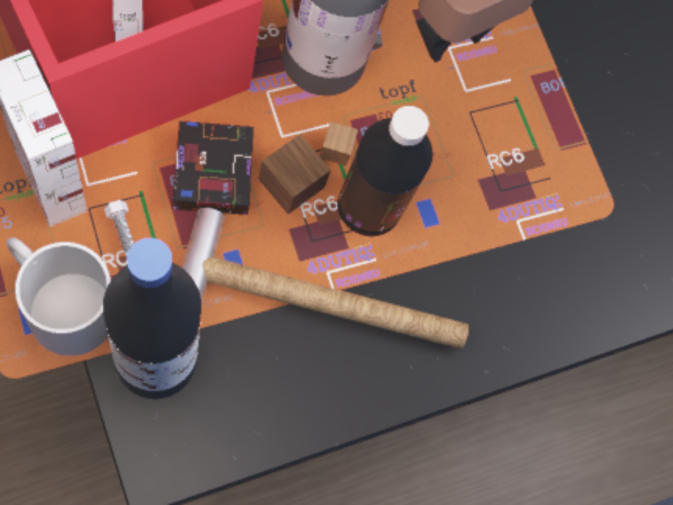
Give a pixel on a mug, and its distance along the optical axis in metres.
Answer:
(61, 296), 0.998 metres

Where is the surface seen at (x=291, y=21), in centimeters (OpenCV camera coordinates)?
(-4.3, -22.2, 103.3)

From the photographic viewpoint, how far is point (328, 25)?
979mm

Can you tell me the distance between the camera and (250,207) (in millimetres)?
1057

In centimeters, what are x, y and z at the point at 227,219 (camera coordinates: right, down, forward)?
(-10.7, -3.2, 105.0)

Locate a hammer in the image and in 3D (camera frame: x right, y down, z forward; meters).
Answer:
(306,291), at (-0.028, 0.037, 1.012)

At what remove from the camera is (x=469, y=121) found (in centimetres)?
112.2

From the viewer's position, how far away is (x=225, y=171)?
3.402 ft

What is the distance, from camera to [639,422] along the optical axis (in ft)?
5.806

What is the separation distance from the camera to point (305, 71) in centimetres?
107.1

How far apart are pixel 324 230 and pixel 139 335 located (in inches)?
12.20

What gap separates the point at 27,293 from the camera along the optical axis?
3.133 ft

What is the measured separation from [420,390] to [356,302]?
0.336ft

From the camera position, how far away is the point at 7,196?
3.362 feet
